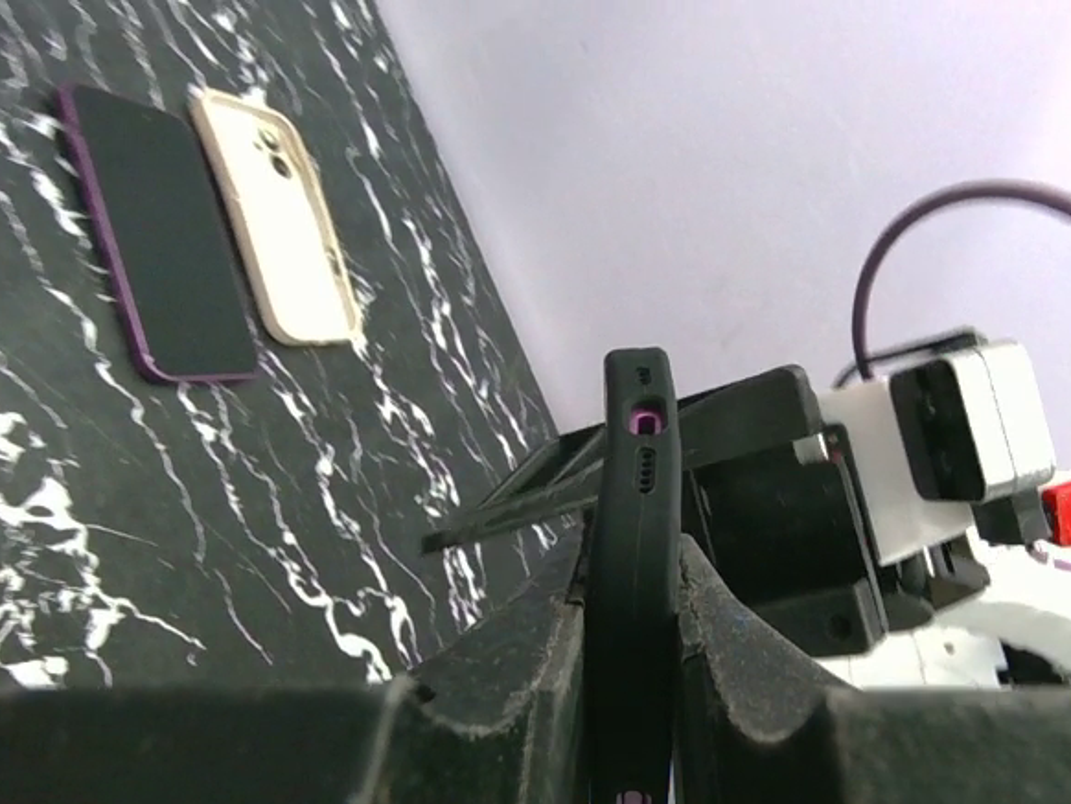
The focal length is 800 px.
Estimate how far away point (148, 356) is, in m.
0.364
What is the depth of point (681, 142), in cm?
71.9
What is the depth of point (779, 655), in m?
0.087
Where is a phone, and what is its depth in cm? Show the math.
Pixel: (161, 229)
Edge pixels: (119, 95), (207, 380)
Span in pixels = sqrt((207 - 119)^2 + (380 - 95)^2) = 298 px
Real span: about 14.6 cm
Depth = focal length * real span / span in pixels = 800 * 14.6 / 298 = 39.2 cm
